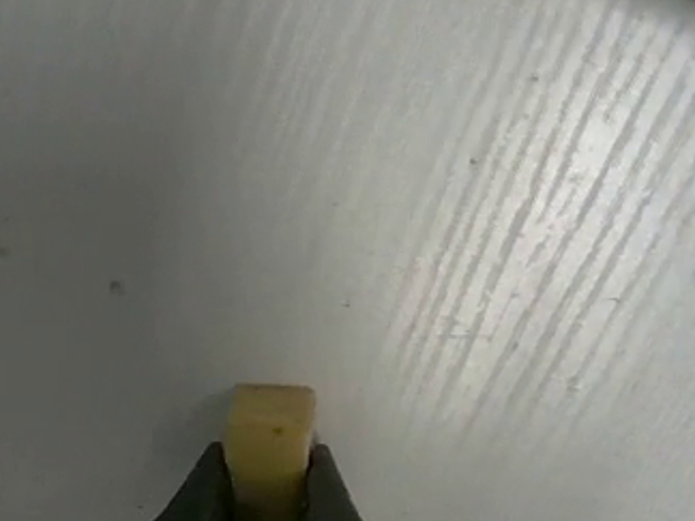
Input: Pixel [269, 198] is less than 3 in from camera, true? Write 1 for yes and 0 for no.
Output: 0
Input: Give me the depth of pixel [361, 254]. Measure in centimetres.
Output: 14
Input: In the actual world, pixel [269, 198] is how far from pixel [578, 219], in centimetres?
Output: 5
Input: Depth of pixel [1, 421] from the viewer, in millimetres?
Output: 144
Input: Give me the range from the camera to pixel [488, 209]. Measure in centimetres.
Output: 14
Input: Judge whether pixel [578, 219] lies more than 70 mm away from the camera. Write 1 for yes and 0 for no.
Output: 1
